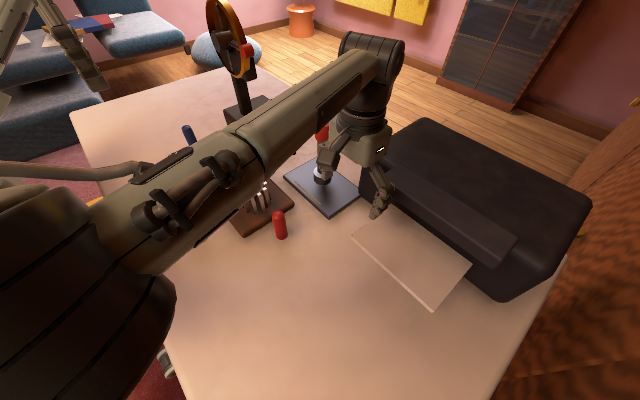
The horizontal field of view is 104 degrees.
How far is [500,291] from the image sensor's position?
1.386ft

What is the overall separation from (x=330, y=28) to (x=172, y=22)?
2009 millimetres

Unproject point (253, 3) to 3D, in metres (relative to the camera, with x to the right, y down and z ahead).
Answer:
(-0.902, -2.666, 3.420)

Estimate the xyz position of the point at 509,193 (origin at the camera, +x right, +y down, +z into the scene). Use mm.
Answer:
(329, -11, 438)

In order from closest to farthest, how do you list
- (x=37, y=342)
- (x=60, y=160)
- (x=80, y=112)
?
1. (x=37, y=342)
2. (x=80, y=112)
3. (x=60, y=160)

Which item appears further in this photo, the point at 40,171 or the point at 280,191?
the point at 280,191

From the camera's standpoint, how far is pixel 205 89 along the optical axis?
37.67 inches

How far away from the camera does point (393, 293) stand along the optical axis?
0.464 meters

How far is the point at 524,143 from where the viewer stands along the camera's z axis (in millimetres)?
2027

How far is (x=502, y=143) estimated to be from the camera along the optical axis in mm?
2025

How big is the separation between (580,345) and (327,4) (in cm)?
431.1

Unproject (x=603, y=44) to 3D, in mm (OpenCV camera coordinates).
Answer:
(2083, -1143, 1853)

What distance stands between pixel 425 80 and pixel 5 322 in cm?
321.7

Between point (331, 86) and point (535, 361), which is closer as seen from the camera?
point (331, 86)

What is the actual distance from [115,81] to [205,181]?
3.524m

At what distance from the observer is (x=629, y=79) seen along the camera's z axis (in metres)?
1.842

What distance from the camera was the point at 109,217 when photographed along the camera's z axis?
0.100 m

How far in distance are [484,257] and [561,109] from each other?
2773 mm

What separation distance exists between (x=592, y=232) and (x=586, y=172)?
105.5 cm

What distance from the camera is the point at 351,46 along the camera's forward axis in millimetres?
280

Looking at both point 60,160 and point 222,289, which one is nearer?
point 222,289

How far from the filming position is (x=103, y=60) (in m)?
2.775

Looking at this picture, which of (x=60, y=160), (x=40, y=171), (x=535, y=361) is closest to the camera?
(x=40, y=171)
